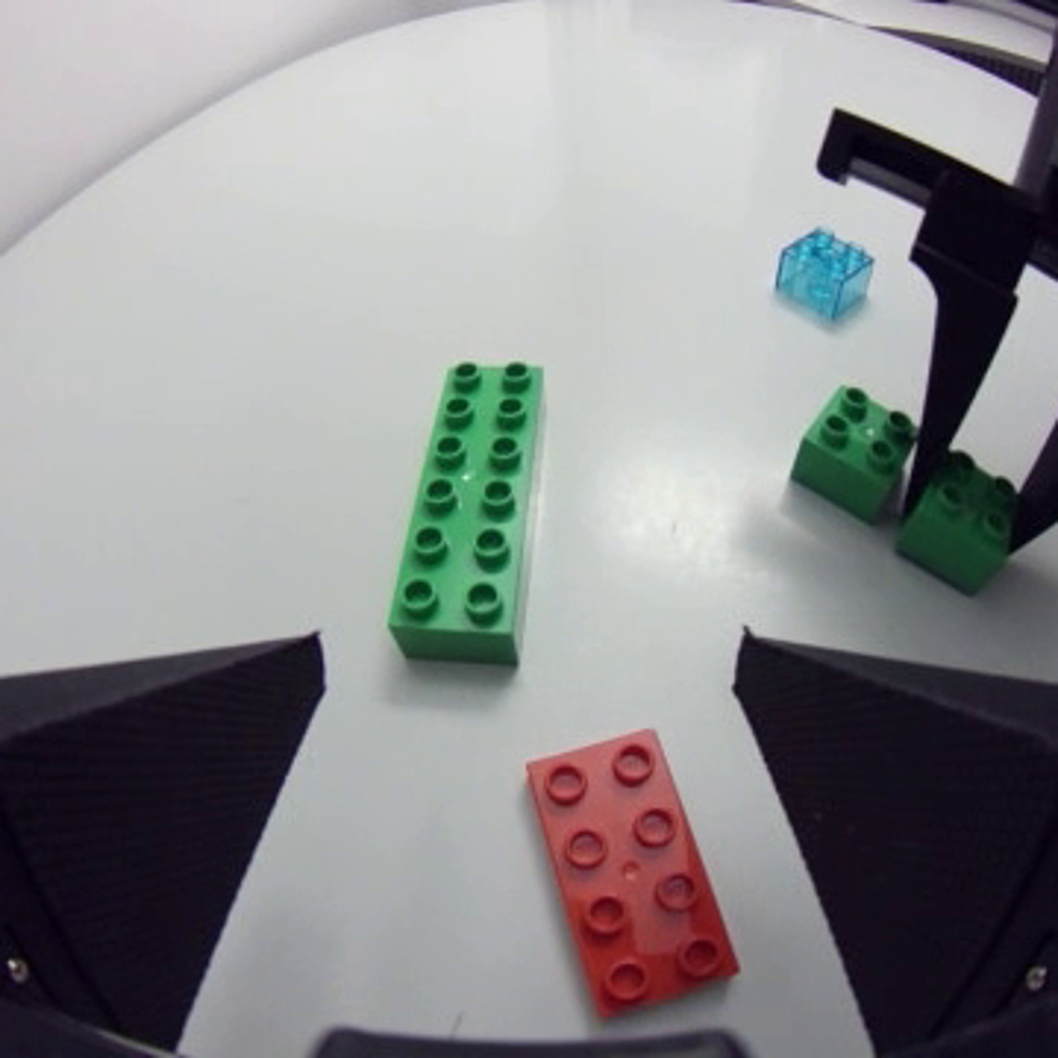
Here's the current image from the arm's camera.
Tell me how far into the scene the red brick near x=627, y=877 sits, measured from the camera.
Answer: 13 centimetres
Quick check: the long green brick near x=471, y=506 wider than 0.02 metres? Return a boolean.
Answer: true
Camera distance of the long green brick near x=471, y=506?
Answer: 18 centimetres
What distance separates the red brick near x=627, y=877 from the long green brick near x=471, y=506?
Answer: 10 centimetres
